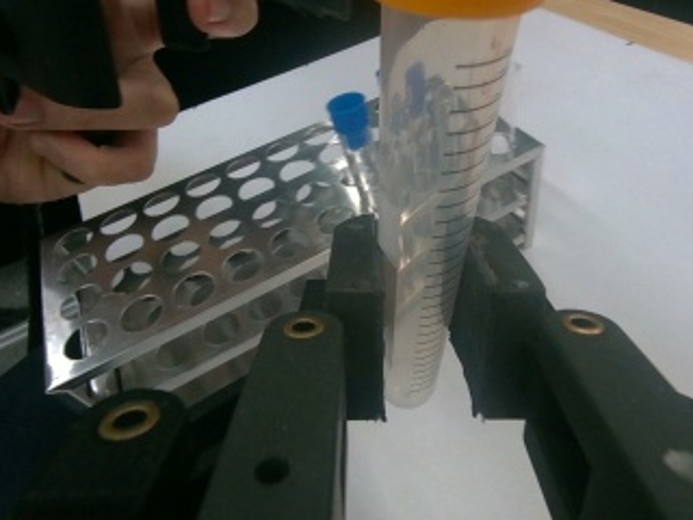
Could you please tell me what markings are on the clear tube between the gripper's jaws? It has a series of dark horizontal graduation lines along its side.
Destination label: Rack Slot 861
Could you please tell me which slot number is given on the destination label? Slot 861
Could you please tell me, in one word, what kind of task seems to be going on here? Labwork
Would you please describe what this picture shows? A black gripper is positioned around a clear plastic tube with an orange cap, in front of a metal rack on a white surface, with a person's hand at the upper left.
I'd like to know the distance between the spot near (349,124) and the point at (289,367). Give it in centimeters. 14.6
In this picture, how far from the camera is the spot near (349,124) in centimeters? 19.2
